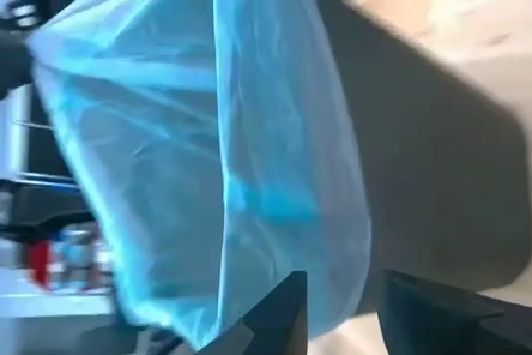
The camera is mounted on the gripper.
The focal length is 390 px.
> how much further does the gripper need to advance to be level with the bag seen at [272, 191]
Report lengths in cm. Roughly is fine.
3 centimeters
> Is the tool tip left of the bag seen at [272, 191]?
No
